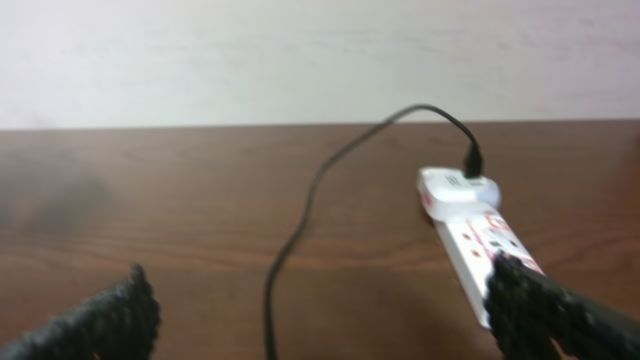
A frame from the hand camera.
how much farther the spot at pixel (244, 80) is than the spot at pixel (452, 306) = 11.5 in
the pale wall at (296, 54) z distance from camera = 21.8 in
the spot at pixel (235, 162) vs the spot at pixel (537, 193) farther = The spot at pixel (235, 162)
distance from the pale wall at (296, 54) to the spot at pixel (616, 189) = 18.9 in
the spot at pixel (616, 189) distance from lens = 16.7 in
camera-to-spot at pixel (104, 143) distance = 22.4 in
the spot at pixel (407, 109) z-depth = 22.5 in
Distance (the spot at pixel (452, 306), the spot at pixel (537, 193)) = 8.9 in
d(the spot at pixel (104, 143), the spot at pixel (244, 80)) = 10.4 in
